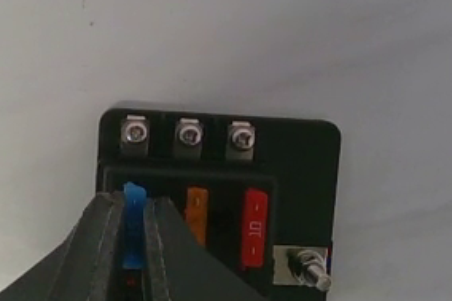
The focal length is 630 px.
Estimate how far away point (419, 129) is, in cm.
19.6
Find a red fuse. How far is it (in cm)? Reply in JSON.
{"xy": [255, 206], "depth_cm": 17.7}
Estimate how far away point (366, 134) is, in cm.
19.5
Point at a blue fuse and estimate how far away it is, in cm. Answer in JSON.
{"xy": [134, 193], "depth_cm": 14.5}
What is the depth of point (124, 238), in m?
0.137
